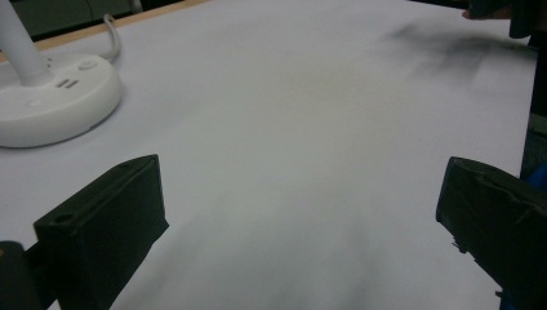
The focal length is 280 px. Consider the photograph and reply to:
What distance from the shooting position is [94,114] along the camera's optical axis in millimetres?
233

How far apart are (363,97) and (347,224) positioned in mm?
153

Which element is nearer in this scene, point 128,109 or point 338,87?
point 128,109

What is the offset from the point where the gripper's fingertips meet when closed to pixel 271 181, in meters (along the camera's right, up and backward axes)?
(-0.011, -0.011, -0.086)

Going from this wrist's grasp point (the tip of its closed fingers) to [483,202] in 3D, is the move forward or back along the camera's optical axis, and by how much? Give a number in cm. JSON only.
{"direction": "back", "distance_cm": 4.1}

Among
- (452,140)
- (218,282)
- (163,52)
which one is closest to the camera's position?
(218,282)

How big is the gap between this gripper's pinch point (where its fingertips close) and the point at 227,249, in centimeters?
7.6

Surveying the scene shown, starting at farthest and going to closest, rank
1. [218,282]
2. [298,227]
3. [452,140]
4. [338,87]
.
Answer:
[338,87], [452,140], [298,227], [218,282]

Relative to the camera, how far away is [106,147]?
222mm

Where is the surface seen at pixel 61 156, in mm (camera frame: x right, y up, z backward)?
(-163, -1, -214)

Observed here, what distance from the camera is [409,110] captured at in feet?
0.871

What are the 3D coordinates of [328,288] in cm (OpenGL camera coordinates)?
(2.9, -7.0, -14.6)

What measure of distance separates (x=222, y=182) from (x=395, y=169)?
128 mm

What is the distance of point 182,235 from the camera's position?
0.167m

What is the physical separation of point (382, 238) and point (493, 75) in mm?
275

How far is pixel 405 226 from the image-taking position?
0.572 ft

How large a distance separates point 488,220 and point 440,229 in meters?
0.116

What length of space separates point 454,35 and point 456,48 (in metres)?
0.051

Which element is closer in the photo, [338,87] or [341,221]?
[341,221]

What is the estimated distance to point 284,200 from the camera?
187 mm

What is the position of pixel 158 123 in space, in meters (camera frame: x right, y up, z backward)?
(-0.102, 0.028, -0.246)

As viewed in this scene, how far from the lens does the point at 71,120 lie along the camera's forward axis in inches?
8.64

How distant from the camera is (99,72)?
0.250m

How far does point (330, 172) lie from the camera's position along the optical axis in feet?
0.677

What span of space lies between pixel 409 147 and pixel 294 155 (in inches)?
3.73

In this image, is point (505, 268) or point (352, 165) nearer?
point (505, 268)

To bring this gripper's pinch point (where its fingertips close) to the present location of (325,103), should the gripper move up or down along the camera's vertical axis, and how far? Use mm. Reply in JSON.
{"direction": "up", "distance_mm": 57}
